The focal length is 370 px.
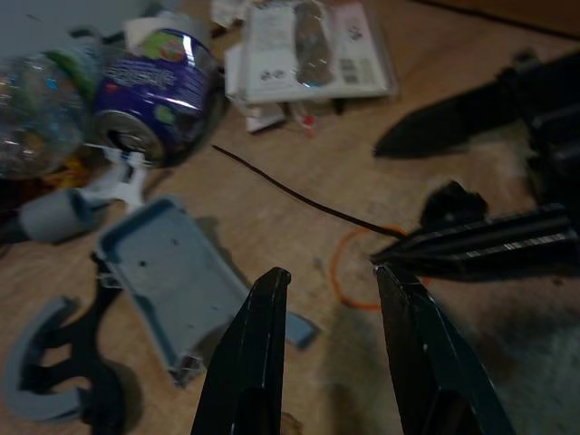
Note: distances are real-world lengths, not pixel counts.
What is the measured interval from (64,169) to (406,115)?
0.24 metres

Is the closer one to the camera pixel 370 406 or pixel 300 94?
pixel 370 406

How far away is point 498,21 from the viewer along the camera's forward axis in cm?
27.2

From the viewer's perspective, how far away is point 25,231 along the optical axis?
211mm

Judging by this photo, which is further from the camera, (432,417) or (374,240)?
(374,240)

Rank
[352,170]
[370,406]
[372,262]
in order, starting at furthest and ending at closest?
1. [352,170]
2. [372,262]
3. [370,406]

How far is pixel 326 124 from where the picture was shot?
24.1 cm

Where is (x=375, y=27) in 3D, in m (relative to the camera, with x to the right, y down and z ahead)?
(0.061, -0.139, 0.270)

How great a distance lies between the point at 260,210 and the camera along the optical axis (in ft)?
0.68

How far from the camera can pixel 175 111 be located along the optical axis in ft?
0.78

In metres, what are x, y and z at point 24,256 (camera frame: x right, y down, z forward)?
(-0.164, 0.024, 0.223)

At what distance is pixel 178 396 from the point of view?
5.85 inches

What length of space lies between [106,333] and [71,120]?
134mm

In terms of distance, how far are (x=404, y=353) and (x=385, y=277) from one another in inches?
0.96

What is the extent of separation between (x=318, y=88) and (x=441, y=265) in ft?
0.47

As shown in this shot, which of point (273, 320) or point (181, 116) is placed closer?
point (273, 320)

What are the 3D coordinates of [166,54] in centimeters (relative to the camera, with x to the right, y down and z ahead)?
(-8.8, -11.2, 25.5)

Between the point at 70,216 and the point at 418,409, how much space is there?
0.21 metres

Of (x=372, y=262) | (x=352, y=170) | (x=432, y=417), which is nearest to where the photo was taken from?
(x=432, y=417)

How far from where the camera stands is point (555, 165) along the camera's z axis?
136mm

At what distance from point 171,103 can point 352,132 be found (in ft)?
0.39

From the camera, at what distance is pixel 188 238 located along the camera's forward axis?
0.603 feet

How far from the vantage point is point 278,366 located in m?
0.08
